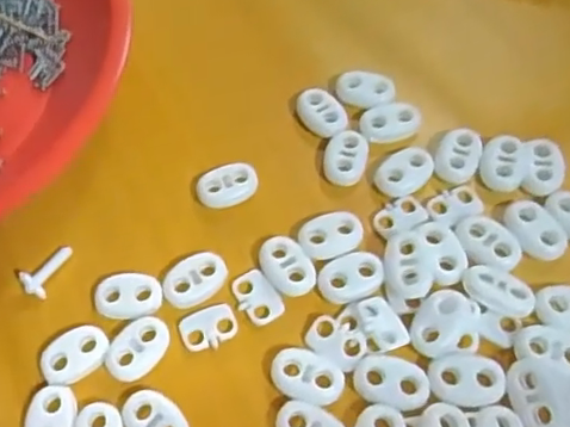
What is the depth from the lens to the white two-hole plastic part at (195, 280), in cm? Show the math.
Edges: (163, 294), (226, 266)
True size across the view ~ 2.3 cm
Size in pixels = sqrt((226 - 163)**2 + (294 - 266)**2) = 69 px
Focal length ~ 700 px
Distance from the camera = focal length * true size / size in pixels = 700 * 2.3 / 69 = 23.3 cm
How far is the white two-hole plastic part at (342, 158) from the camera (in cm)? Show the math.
Edges: (345, 129), (345, 187)
True size across the view ~ 2.1 cm
Size in pixels = 187 - 129 = 58 px
Distance from the camera = focal length * true size / size in pixels = 700 * 2.1 / 58 = 25.3 cm
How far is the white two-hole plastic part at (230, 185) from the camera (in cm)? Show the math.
Edges: (196, 195), (257, 177)
True size across the view ~ 2.3 cm
Size in pixels = sqrt((257 - 196)**2 + (195 - 177)**2) = 64 px
Distance from the camera = focal length * true size / size in pixels = 700 * 2.3 / 64 = 25.2 cm
